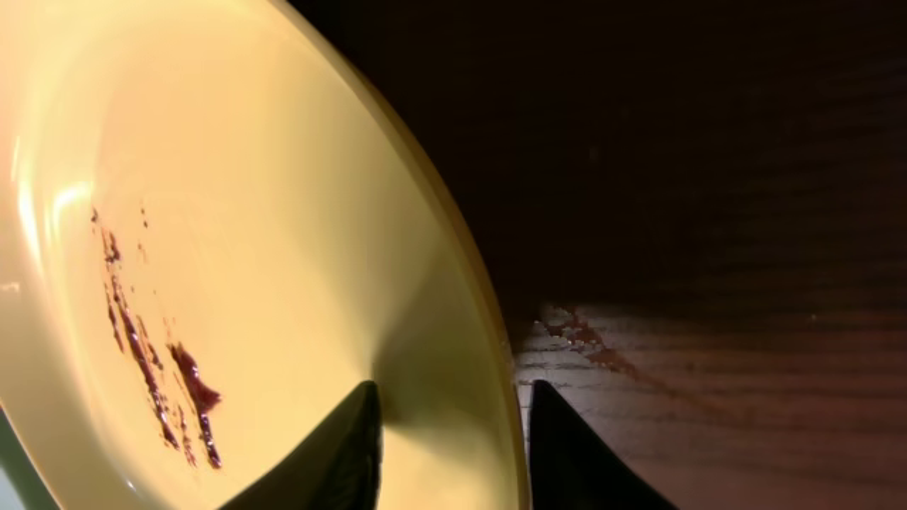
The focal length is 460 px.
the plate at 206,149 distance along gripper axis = 4 centimetres
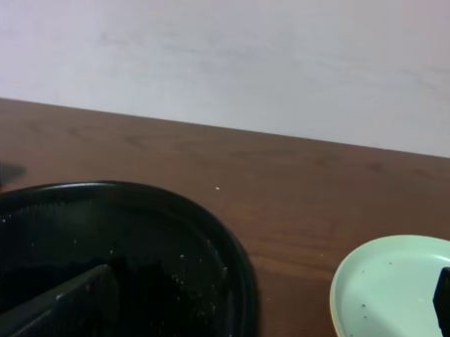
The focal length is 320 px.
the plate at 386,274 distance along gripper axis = 18 centimetres
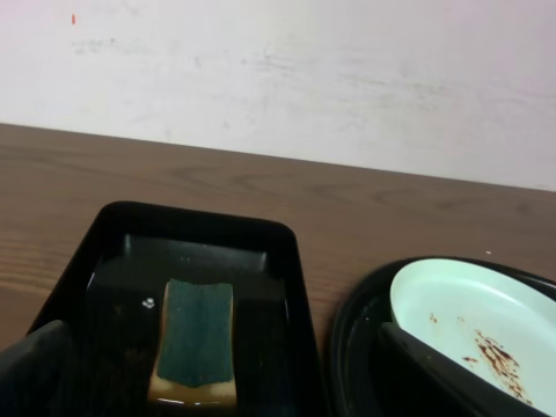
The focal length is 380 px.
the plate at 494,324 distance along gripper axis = 19 centimetres
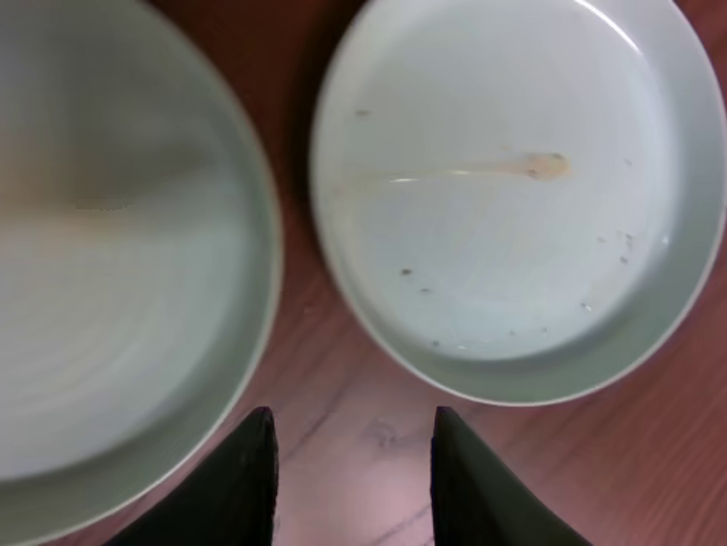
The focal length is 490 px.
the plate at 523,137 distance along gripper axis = 14 centimetres
